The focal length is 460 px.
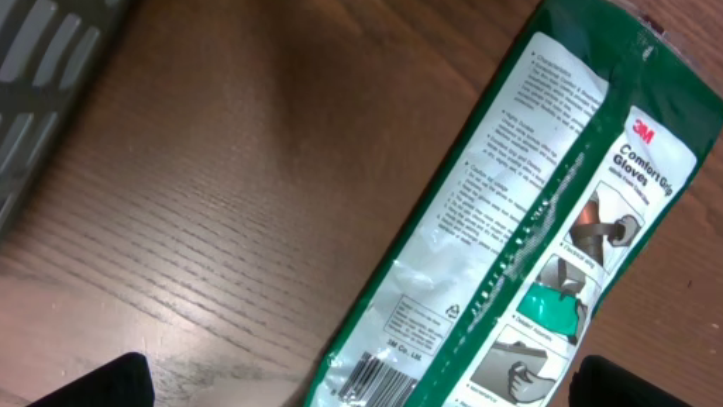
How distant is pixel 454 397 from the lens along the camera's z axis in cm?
25.7

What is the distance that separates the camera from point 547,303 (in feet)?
0.84

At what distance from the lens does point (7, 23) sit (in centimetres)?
11.4

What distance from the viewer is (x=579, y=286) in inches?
10.17

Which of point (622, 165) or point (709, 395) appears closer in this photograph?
point (622, 165)

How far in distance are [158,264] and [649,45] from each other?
29.5 cm

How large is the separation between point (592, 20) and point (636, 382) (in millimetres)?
234

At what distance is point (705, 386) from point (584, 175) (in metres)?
0.18

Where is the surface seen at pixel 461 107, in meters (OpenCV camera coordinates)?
(0.054, -0.052, 0.251)

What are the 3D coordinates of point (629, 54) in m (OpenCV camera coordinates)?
(0.149, -0.083, 0.257)

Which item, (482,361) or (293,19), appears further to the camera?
(482,361)

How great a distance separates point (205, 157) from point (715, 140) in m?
0.30

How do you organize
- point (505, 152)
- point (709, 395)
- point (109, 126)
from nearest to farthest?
1. point (109, 126)
2. point (505, 152)
3. point (709, 395)

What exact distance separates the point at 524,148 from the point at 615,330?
0.14 meters

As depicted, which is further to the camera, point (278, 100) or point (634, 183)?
point (634, 183)

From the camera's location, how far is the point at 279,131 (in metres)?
0.24

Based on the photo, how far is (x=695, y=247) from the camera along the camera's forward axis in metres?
0.29

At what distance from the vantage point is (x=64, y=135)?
8.67 inches

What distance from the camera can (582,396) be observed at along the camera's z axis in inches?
3.55

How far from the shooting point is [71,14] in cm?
14.4

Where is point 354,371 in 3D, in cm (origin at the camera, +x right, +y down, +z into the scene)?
(-0.4, 9.2, 24.8)

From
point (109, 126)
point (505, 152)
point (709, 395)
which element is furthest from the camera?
point (709, 395)

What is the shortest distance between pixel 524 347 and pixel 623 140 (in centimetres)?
12.8
